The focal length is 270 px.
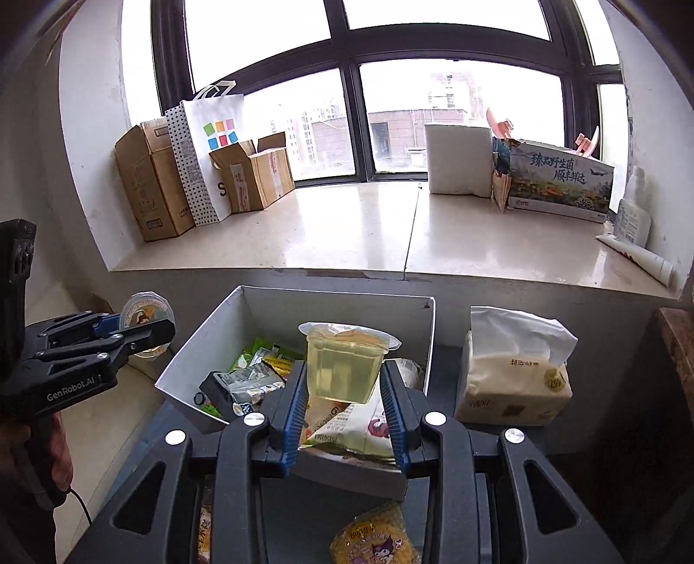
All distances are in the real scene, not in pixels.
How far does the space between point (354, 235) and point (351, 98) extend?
541mm

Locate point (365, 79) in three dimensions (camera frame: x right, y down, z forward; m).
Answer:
(0.072, -0.688, 0.616)

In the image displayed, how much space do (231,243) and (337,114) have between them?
55.9 centimetres

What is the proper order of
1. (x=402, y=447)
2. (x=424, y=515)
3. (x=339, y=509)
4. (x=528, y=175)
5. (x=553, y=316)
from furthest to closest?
(x=528, y=175) > (x=553, y=316) > (x=339, y=509) > (x=424, y=515) > (x=402, y=447)

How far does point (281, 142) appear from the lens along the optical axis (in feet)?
2.545

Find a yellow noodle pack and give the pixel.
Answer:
(377, 538)

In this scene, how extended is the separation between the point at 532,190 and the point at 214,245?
0.729 metres

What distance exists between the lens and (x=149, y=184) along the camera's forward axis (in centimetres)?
59.5

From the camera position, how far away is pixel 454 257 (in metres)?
0.352

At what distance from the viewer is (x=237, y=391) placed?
27.1 centimetres

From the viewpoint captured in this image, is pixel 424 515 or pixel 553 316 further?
pixel 553 316

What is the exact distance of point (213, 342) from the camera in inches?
13.62

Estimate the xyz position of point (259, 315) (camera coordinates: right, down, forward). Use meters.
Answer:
(-0.134, 0.024, 0.417)

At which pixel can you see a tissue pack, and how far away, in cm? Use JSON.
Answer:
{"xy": [512, 377], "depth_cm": 23.7}

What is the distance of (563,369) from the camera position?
22.1 centimetres

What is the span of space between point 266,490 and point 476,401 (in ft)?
0.860

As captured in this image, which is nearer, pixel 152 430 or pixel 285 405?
pixel 285 405

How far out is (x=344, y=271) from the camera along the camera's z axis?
1.212ft

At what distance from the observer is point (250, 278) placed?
1.418 ft
